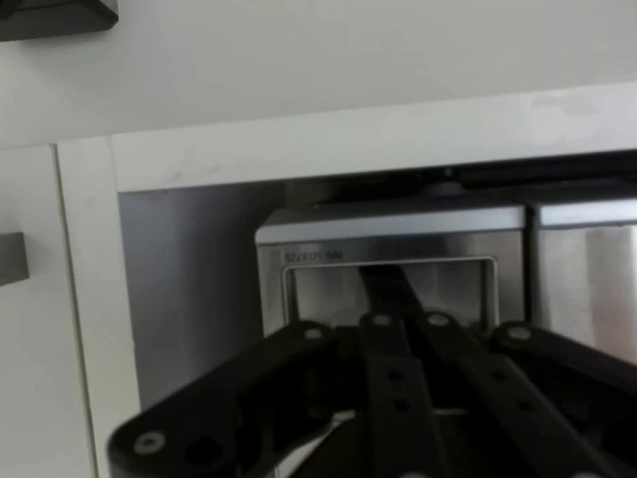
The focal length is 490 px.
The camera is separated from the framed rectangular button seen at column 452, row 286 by 159mm.
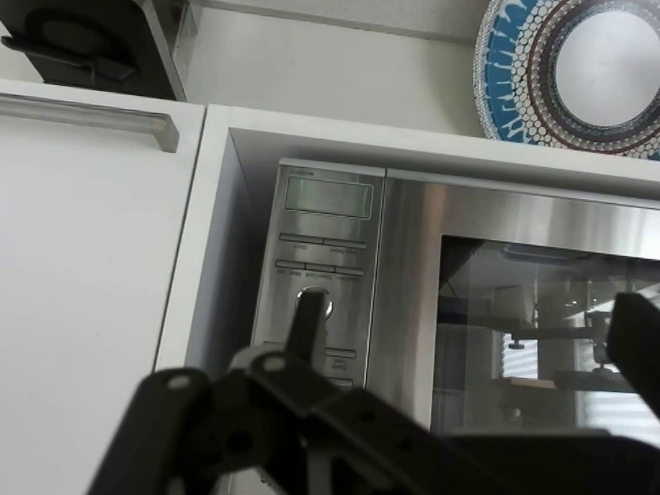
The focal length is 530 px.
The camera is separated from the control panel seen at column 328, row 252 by 405mm.
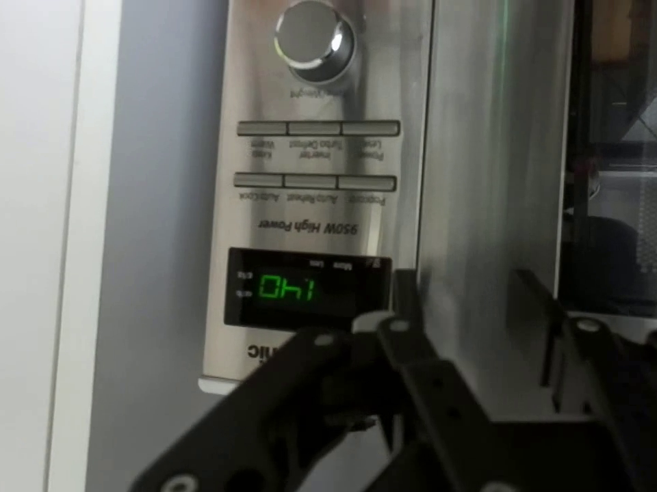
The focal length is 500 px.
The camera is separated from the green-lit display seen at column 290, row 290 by 198mm.
